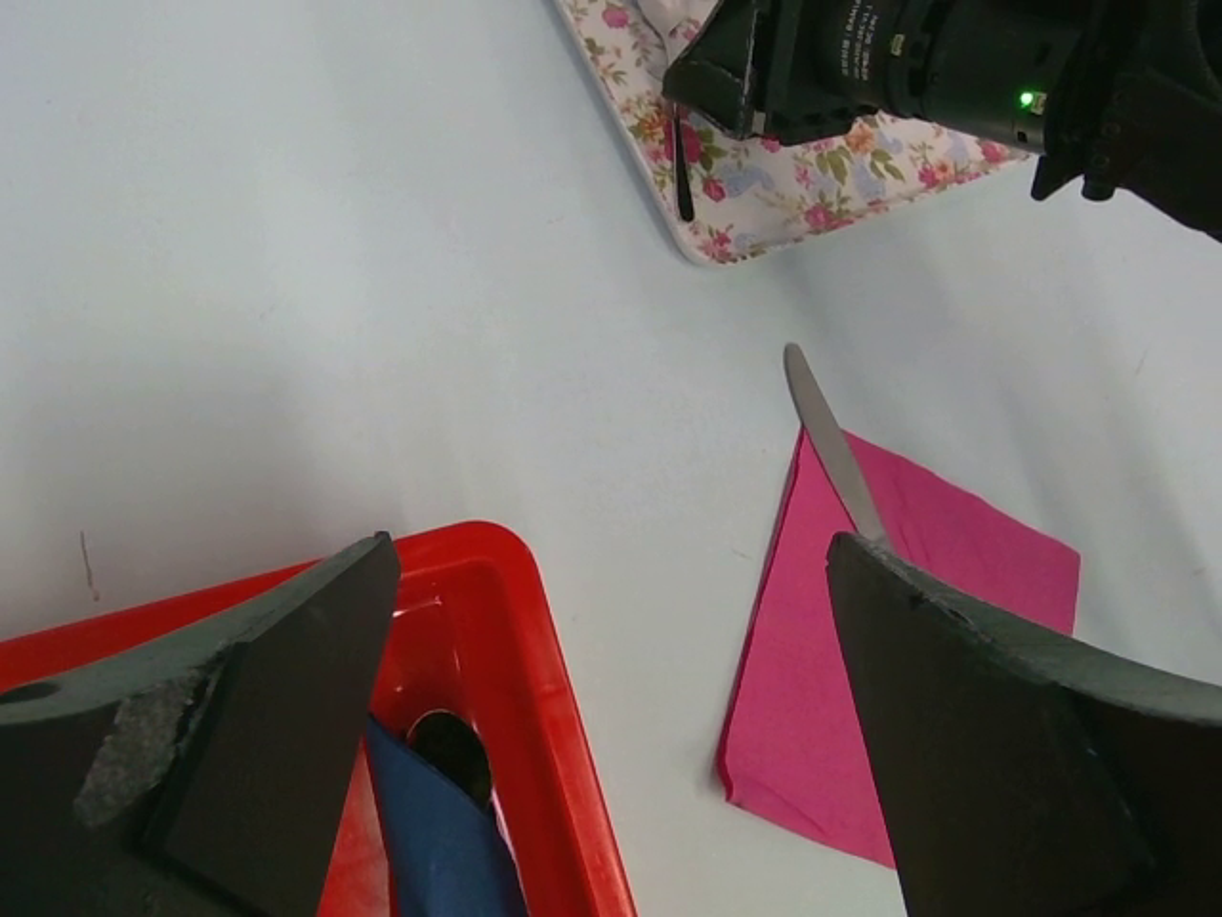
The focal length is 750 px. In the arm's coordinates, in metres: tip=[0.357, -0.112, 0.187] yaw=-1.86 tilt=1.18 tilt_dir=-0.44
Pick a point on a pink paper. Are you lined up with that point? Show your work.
Pink paper: at (795, 765)
Where the gripper would land if lowered straight down: (508, 598)
Error right in the picture ≈ 0.152 m
Error up in the picture ≈ -0.065 m
Picture right, in the arm's axes = (cos(yaw), sin(yaw)) = (cos(-1.86), sin(-1.86)) = (-0.285, -0.958)
Picture up, in the arm's axes = (-sin(yaw), cos(yaw)) = (0.958, -0.285)
Move = error right * picture right + error up * picture up = 0.152 * (-0.285, -0.958) + (-0.065) * (0.958, -0.285) = (-0.106, -0.127) m
Goal = tip + move = (0.357, -0.112) + (-0.106, -0.127) = (0.251, -0.239) m
Distance to move = sqrt((-0.106)^2 + (-0.127)^2) = 0.165 m
Lined up (within 0.02 m)? 0.165 >= 0.02, so no
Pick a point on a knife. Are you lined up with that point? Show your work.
Knife: at (816, 415)
Where the gripper would land if lowered straight down: (508, 598)
Error right in the picture ≈ 0.174 m
Error up in the picture ≈ 0.106 m
Picture right, in the arm's axes = (cos(yaw), sin(yaw)) = (cos(-1.86), sin(-1.86)) = (-0.285, -0.958)
Picture up, in the arm's axes = (-sin(yaw), cos(yaw)) = (0.958, -0.285)
Move = error right * picture right + error up * picture up = 0.174 * (-0.285, -0.958) + 0.106 * (0.958, -0.285) = (0.052, -0.197) m
Goal = tip + move = (0.357, -0.112) + (0.052, -0.197) = (0.409, -0.309) m
Distance to move = sqrt(0.052^2 + (-0.197)^2) = 0.204 m
Lined up (within 0.02 m)? 0.204 >= 0.02, so no
